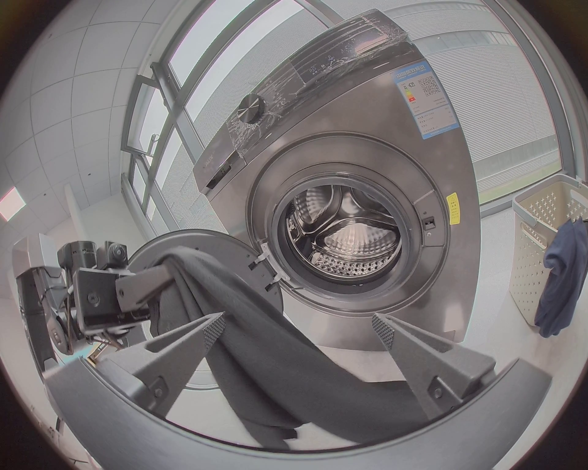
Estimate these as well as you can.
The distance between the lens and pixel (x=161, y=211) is 213.2 cm.
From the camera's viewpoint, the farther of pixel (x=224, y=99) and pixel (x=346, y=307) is pixel (x=224, y=99).
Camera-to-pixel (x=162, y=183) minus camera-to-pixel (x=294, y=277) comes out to 149.3 cm.
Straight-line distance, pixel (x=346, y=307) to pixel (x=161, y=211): 295.9 cm.
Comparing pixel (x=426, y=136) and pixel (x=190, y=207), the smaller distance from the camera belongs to pixel (x=426, y=136).
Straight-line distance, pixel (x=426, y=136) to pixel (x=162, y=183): 293.0 cm.
